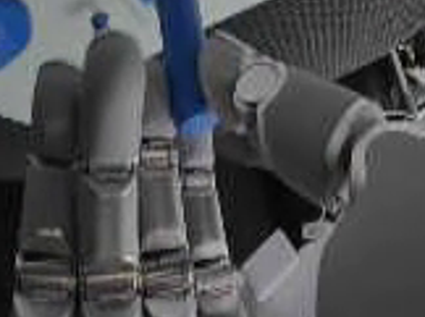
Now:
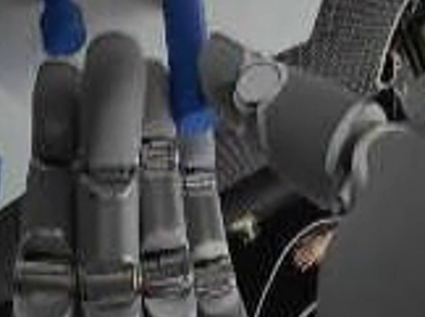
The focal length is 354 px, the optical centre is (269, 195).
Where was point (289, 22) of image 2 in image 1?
out of view
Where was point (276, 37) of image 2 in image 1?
out of view
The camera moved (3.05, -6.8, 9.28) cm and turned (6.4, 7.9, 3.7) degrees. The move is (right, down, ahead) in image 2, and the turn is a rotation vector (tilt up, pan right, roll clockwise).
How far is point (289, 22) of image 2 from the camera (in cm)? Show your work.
In image 1: out of view, so can't triangulate
Depth ≈ 20.7 cm
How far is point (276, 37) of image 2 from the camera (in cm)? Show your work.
In image 1: out of view, so can't triangulate
Depth ≈ 21.7 cm
